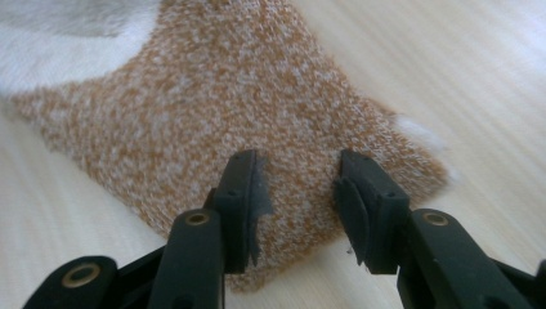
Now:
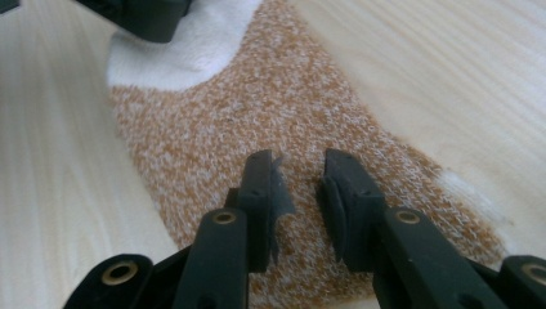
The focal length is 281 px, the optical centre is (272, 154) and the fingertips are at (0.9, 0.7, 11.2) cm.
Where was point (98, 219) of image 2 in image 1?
[41, 201]
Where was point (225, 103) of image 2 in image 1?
[171, 83]
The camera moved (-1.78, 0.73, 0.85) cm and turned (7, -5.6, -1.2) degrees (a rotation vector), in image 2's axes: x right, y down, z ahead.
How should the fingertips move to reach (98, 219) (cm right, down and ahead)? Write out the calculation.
Match in image 1: (41, 201)
Lens distortion: small
With the camera's turn undone = (41, 201) rotated by (-7, 5.6, 1.2) degrees = (77, 228)
Parallax in x = 77 - 98 = -21 px
Pixels from centre = 77 - 272 = -195 px
Depth = (focal length × move right - pixels from centre × move ahead) / parallax = (281 × (-1.78) - (-195) × 0.85) / (-21) = (-500.18 - (-165.75)) / (-21) = -334.43 / (-21) = 15.9 cm
Right of the camera = (x - centre x) × depth / focal length = (98 - 272) × 15.9 / 281 = -9.8 cm
Down from the camera = (y - centre y) × depth / focal length = (219 - 154) × 15.9 / 281 = 3.7 cm
From the fingertips = (right, down, depth) - fingertips = (-9.8, 3.7, 15.9) - (0.9, 0.7, 11.2) = (-10.7, 3.0, 4.7) cm
Between the fingers? no
